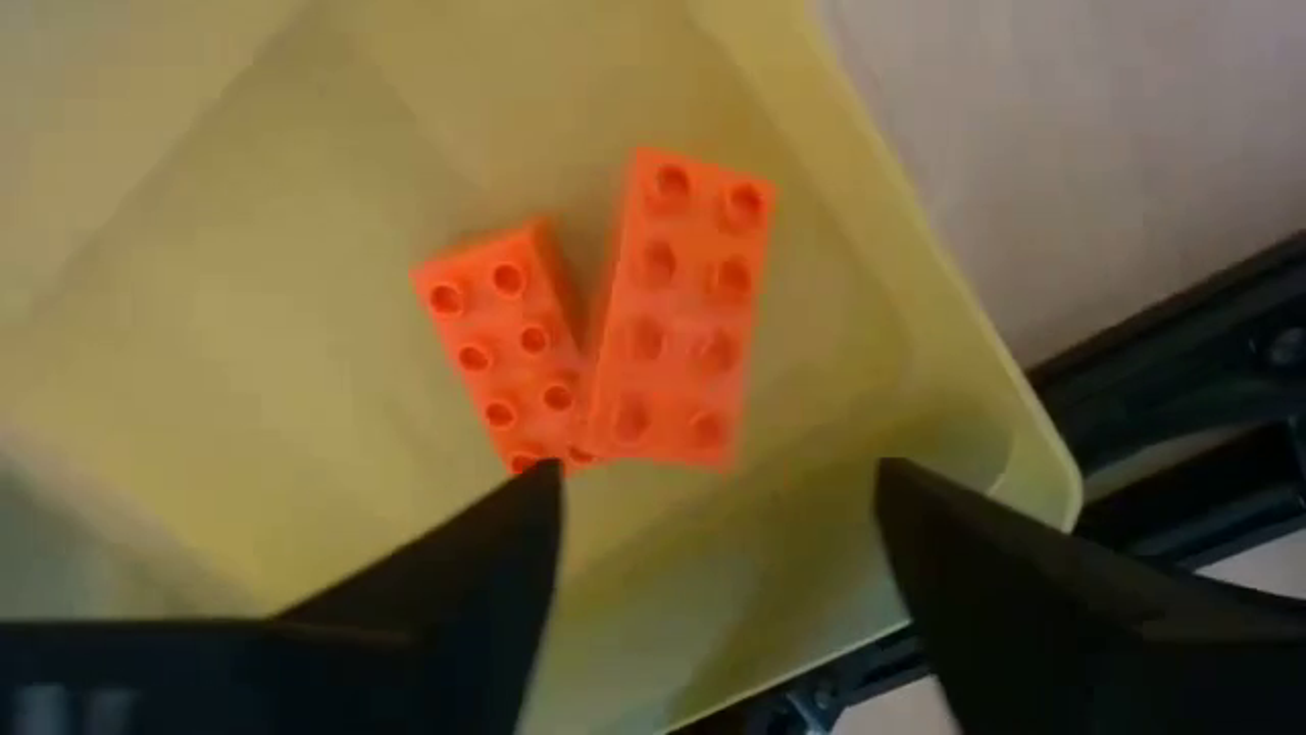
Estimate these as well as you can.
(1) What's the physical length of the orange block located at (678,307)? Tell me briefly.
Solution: Roughly 6.5 centimeters at its longest.
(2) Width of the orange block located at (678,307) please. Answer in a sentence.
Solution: It's about 3.4 centimeters across.
